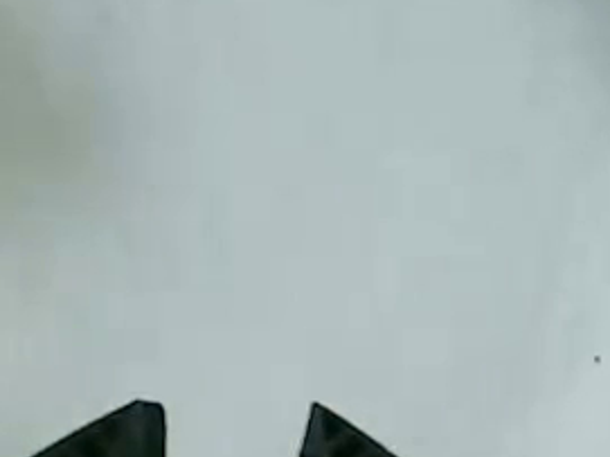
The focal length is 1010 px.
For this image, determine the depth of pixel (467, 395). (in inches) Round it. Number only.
7

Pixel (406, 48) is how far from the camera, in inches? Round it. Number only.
7

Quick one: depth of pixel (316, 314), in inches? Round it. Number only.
7

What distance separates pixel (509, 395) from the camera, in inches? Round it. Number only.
7

